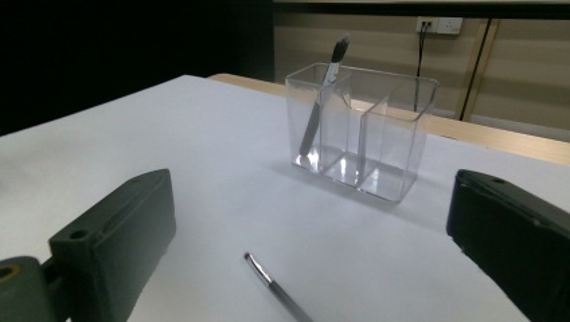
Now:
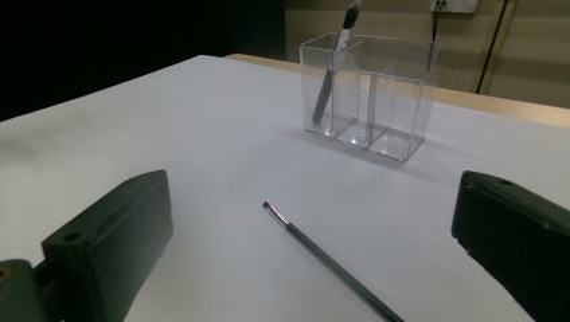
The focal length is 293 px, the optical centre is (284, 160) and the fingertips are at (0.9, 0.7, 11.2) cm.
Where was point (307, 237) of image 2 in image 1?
[292, 297]
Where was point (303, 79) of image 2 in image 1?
[289, 111]
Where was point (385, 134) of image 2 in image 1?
[376, 170]
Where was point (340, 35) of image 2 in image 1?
[329, 68]
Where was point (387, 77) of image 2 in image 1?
[379, 114]
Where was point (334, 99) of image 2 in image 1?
[322, 133]
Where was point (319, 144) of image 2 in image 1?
[306, 180]
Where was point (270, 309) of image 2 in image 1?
out of view
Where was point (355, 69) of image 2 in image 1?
[344, 103]
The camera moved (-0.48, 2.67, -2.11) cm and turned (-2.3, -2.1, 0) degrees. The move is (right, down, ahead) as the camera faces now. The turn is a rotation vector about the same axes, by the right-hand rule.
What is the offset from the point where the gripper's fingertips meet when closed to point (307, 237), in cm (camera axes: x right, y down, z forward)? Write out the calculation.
In image 1: (292, 297)
Lens distortion: small
Without the rotation = (292, 297) rotated by (2.3, 2.1, 0) degrees = (303, 283)
Shift in y = 283 - 237 = 46 px
Pixels from centre = 283 - 160 = 123 px
Depth = (focal length · move down - pixels from centre · move ahead) / shift = (293 · 2.67 - 123 · (-2.11)) / 46 = (782.31 - (-259.53)) / 46 = 1041.84 / 46 = 22.6 cm
Right of the camera = (x - centre x) · depth / focal length = (307 - 284) · 22.6 / 293 = 1.8 cm
Down from the camera = (y - centre y) · depth / focal length = (237 - 160) · 22.6 / 293 = 5.9 cm
From the fingertips = (right, down, depth) - fingertips = (1.8, 5.9, 22.6) - (0.9, 0.7, 11.2) = (0.9, 5.2, 11.4) cm
Between the fingers? no
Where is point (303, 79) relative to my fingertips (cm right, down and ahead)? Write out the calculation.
In image 1: (289, 111)
Lens distortion: small
Without the rotation = (289, 111) rotated by (2.3, 2.1, 0) degrees = (300, 99)
Shift in y = 99 - 79 = 20 px
Pixels from centre = 99 - 160 = -61 px
Depth = (focal length · move down - pixels from centre · move ahead) / shift = (293 · 2.67 - (-61) · (-2.11)) / 20 = (782.31 - 128.71) / 20 = 653.6 / 20 = 32.7 cm
Right of the camera = (x - centre x) · depth / focal length = (303 - 284) · 32.7 / 293 = 2.1 cm
Down from the camera = (y - centre y) · depth / focal length = (79 - 160) · 32.7 / 293 = -9.0 cm
From the fingertips = (right, down, depth) - fingertips = (2.1, -9.0, 32.7) - (0.9, 0.7, 11.2) = (1.2, -9.7, 21.5) cm
Between the fingers? no
